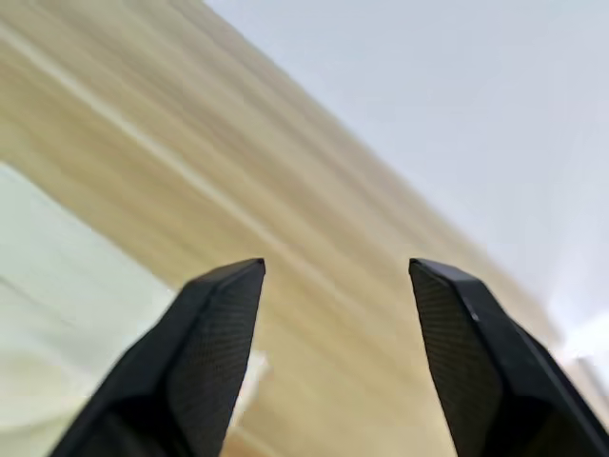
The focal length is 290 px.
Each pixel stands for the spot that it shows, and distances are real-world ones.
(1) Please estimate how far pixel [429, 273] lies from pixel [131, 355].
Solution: Somewhere around 7.5 centimeters.
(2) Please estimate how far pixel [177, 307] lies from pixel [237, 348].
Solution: Somewhere around 2.3 centimeters.
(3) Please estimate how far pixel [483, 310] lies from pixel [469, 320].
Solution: Somewhere around 0.4 centimeters.
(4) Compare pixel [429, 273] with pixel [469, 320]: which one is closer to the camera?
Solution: That would be pixel [469, 320].
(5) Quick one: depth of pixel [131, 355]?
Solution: About 5.8 centimeters.
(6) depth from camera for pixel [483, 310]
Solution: It's roughly 6.3 centimeters from the lens.
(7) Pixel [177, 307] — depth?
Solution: Somewhere near 6.3 centimeters.
